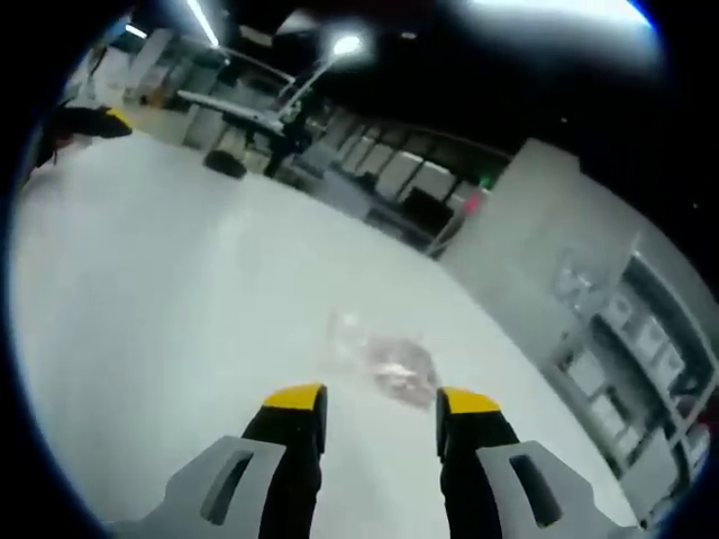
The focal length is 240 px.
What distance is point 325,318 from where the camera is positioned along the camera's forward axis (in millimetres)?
234

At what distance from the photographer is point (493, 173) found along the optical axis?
3269 millimetres

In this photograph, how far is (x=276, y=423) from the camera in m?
0.067

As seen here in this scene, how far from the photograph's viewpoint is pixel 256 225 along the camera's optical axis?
296 millimetres

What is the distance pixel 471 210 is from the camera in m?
2.677

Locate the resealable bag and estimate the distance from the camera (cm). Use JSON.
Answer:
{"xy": [382, 362], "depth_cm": 23.1}

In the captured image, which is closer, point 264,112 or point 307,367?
point 307,367

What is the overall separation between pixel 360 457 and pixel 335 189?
8.288 ft

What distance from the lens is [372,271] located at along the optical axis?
1.421 ft

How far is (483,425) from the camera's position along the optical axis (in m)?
0.068

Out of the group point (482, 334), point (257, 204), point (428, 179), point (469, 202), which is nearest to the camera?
point (257, 204)

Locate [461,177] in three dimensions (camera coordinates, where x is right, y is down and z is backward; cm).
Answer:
(146.3, -175.8, -364.3)

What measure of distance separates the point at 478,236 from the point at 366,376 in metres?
2.840

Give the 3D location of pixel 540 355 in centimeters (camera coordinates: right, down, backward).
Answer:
(175.4, 80.5, -199.6)

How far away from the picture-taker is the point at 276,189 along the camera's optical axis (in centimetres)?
49.6

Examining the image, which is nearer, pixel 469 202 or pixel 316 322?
pixel 316 322

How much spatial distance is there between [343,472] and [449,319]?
0.423 m

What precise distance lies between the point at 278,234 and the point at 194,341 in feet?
0.742
